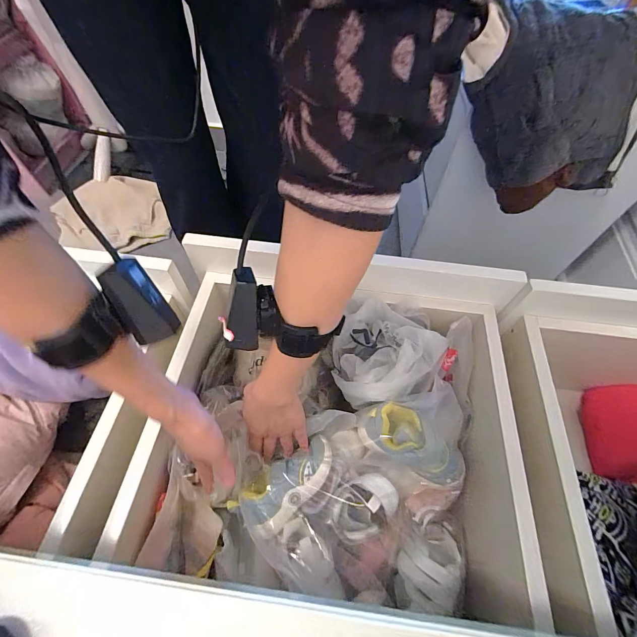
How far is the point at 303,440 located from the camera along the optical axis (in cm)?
43.7

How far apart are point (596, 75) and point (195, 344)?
2.187ft

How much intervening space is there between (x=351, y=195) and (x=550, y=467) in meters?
0.403

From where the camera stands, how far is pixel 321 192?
0.191 metres

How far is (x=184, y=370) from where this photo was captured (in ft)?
1.438

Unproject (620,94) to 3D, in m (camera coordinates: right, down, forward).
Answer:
(0.427, -0.316, 0.458)

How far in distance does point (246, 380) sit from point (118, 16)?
0.441m

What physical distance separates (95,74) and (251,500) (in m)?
0.522

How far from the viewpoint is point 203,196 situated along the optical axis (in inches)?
18.29

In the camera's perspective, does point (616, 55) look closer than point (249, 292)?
No

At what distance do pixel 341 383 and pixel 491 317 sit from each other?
24.6cm

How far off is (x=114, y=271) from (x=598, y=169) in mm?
677

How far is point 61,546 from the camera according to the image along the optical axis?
32.5 centimetres

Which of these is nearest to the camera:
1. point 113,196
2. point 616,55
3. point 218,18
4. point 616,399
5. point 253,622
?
point 253,622

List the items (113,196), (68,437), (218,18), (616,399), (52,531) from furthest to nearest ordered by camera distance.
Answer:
(113,196), (616,399), (68,437), (218,18), (52,531)

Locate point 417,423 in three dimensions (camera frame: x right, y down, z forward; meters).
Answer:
(0.128, 0.136, 0.418)

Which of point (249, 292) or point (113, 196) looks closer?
point (249, 292)

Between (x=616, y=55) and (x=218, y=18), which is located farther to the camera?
(x=616, y=55)

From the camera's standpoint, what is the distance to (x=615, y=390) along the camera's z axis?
0.622 meters

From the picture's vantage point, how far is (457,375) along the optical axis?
19.62 inches

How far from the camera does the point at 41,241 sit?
0.213 m

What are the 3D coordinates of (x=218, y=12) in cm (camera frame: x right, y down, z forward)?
(-11.2, -34.3, 36.4)

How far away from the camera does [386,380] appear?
0.416 metres
